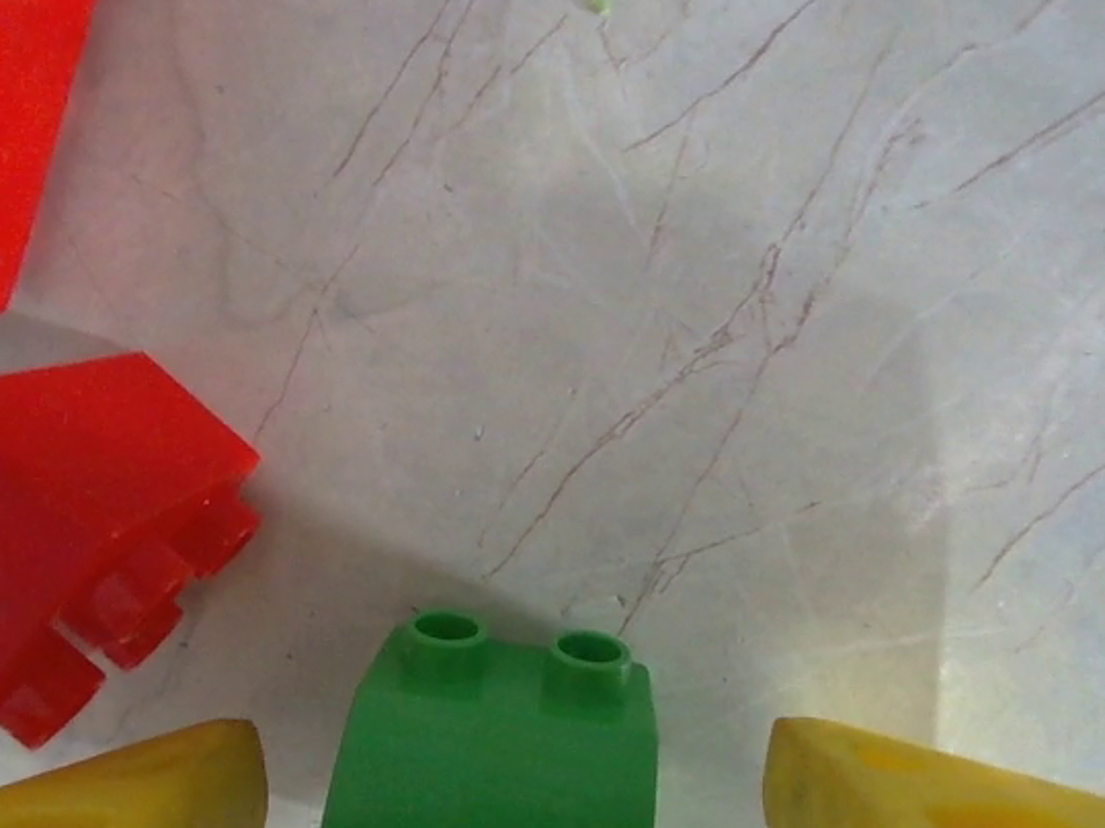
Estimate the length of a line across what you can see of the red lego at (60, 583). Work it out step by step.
Physical size ~ 3.5 cm
Endpoints: (60, 367), (60, 728)
Size in pixels = 728 - 367 = 361 px
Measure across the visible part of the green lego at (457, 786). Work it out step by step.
Physical size ~ 3.0 cm
Endpoints: (335, 778), (654, 799)
Size in pixels = sqrt((654 - 335)**2 + (799 - 778)**2) = 320 px
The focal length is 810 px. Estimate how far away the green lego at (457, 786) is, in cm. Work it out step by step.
Distance from the camera = focal length * physical size / size in pixels = 810 * 3.0 / 320 = 7.6 cm
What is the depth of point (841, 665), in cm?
9.4
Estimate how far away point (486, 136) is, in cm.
8.5
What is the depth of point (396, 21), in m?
0.084
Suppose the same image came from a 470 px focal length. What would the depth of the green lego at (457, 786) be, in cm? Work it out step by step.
Distance from the camera = focal length * physical size / size in pixels = 470 * 3.0 / 320 = 4.4 cm
